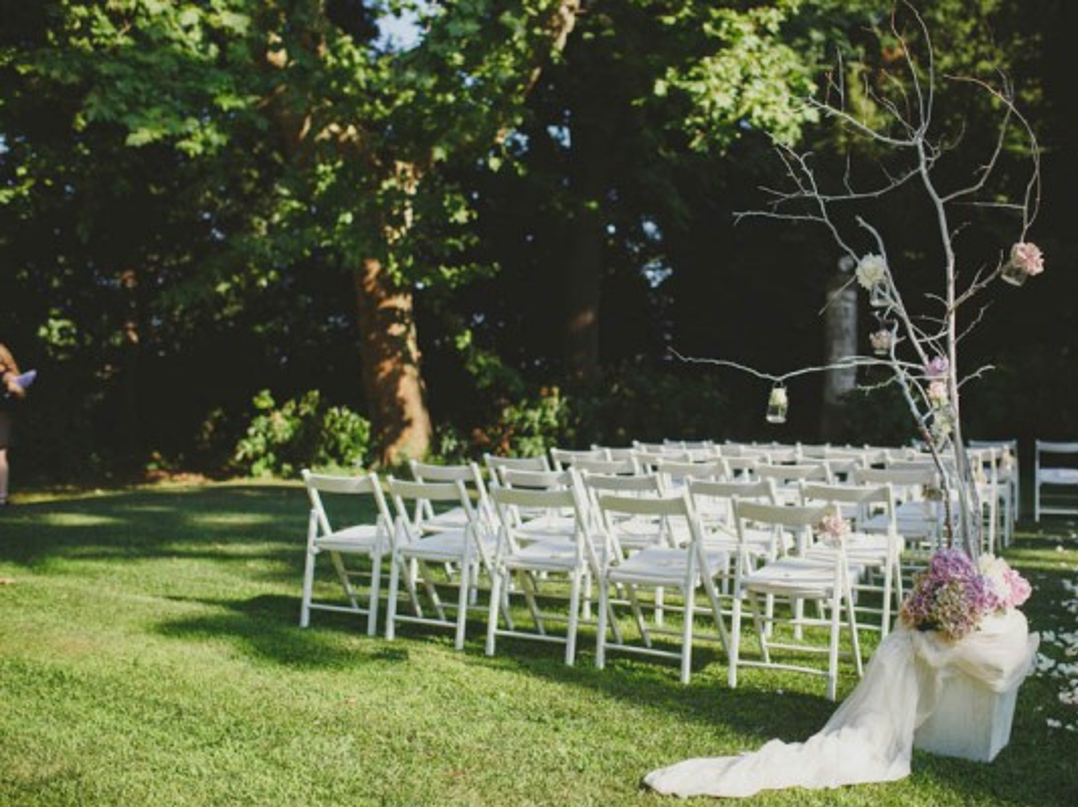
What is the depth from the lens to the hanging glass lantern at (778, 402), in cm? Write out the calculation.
Edges: (781, 385), (775, 424)
True size across the view ≈ 18.3 cm
Size in pixels = √((781 − 775)² + (424 − 385)²) = 39 px
Focal length ≈ 1160 px
Depth = focal length × true size ÷ size in pixels = 1160 × 18.3 ÷ 39 = 544.3 cm
